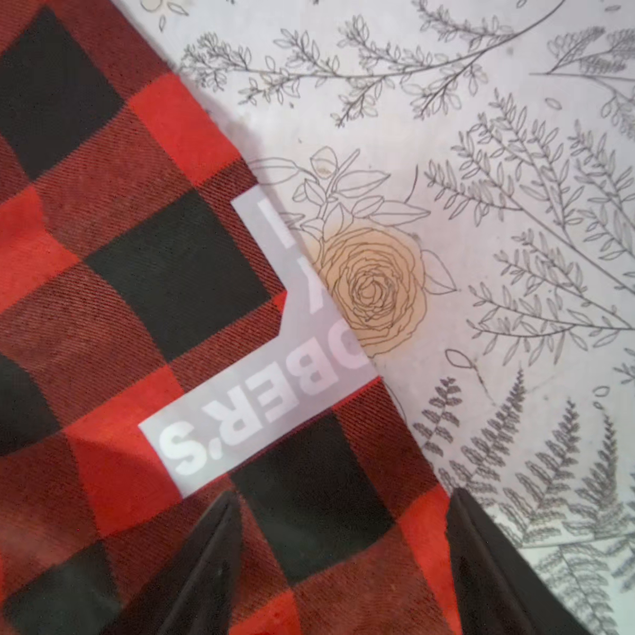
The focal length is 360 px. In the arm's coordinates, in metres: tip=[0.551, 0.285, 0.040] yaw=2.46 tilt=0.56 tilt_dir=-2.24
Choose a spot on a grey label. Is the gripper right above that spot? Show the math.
Grey label: at (309, 366)
Going straight down, the gripper lands at: (341, 486)
Offset right in the picture ≈ -0.010 m
Offset up in the picture ≈ 0.034 m
Picture right, in the arm's axes = (cos(yaw), sin(yaw)) = (cos(2.46), sin(2.46)) = (-0.777, 0.630)
Picture up, in the arm's axes = (-sin(yaw), cos(yaw)) = (-0.630, -0.777)
Move = offset right × picture right + offset up × picture up = -0.010 × (-0.777, 0.630) + 0.034 × (-0.630, -0.777) = (-0.014, -0.033) m
New position = tip + move = (0.551, 0.285) + (-0.014, -0.033) = (0.537, 0.252) m
Distance to move = √((-0.014)² + (-0.033)²) = 0.036 m
Lined up (within 0.02 m)? 0.036 ≥ 0.02, so no
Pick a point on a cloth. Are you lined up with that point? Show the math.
Cloth: at (59, 279)
Going straight down, the gripper lands at: (341, 486)
Offset right in the picture ≈ -0.089 m
Offset up in the picture ≈ 0.062 m
Picture right, in the arm's axes = (cos(yaw), sin(yaw)) = (cos(2.46), sin(2.46)) = (-0.777, 0.630)
Picture up, in the arm's axes = (-sin(yaw), cos(yaw)) = (-0.630, -0.777)
Move = offset right × picture right + offset up × picture up = -0.089 × (-0.777, 0.630) + 0.062 × (-0.630, -0.777) = (0.030, -0.104) m
New position = tip + move = (0.551, 0.285) + (0.030, -0.104) = (0.581, 0.181) m
Distance to move = √(0.030² + (-0.104)²) = 0.108 m
Lined up (within 0.02 m)? 0.108 ≥ 0.02, so no
